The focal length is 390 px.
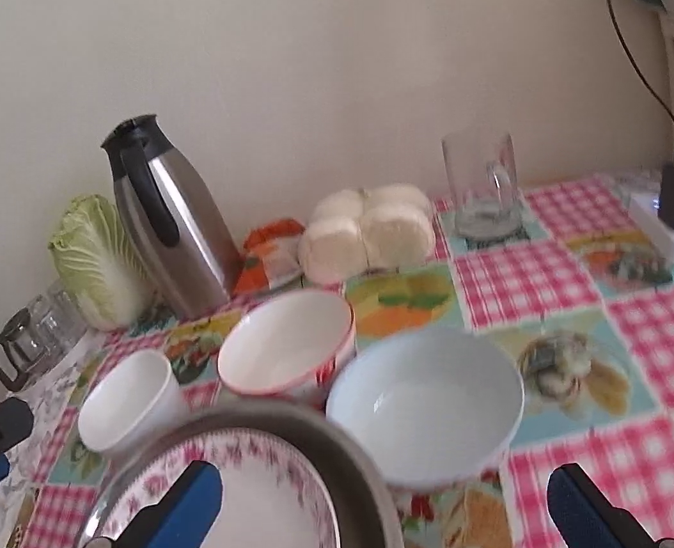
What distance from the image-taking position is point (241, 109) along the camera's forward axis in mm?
556

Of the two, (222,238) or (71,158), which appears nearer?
(222,238)

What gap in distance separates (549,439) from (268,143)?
1.776 feet

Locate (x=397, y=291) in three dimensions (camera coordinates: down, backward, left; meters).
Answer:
(0.018, -0.392, -0.061)

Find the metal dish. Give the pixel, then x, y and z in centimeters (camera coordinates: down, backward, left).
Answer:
[375,511], at (10.5, -15.1, -1.5)

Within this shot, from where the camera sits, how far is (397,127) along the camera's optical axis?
557mm

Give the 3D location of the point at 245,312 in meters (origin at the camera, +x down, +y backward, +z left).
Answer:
(0.044, -0.467, 0.111)

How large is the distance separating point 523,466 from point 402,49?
1.756ft

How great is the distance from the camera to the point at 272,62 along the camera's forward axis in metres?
0.518

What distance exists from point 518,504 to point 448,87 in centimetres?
53.4

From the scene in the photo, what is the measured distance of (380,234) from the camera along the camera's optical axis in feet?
1.339

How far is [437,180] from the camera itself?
58.9 centimetres

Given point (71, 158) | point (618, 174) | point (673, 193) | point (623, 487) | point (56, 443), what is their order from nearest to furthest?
1. point (623, 487)
2. point (673, 193)
3. point (56, 443)
4. point (618, 174)
5. point (71, 158)

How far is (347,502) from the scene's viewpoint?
163 millimetres

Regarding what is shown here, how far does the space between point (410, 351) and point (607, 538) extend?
20.2 centimetres

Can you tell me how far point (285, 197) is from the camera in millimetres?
624

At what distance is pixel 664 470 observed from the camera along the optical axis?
0.152 meters

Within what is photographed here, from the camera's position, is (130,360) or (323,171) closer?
(130,360)
